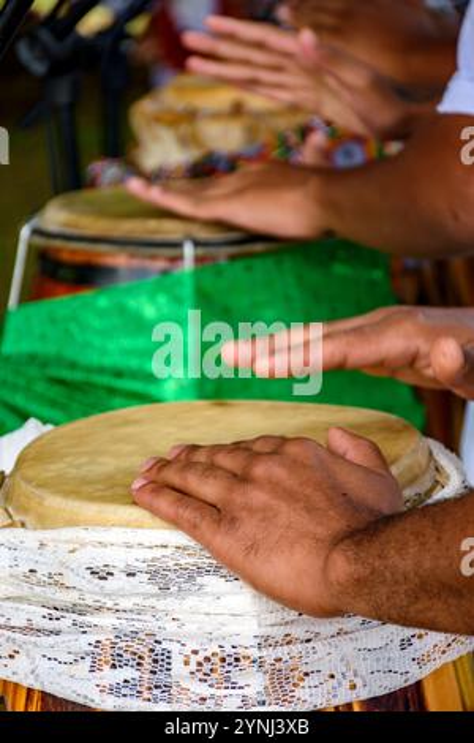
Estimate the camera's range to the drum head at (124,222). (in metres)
I'd say 2.178 metres.
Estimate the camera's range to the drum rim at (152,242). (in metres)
I'd say 2.152 metres.
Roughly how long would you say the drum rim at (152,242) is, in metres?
It's 0.259 metres long.
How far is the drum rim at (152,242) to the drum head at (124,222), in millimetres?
About 47 millimetres.
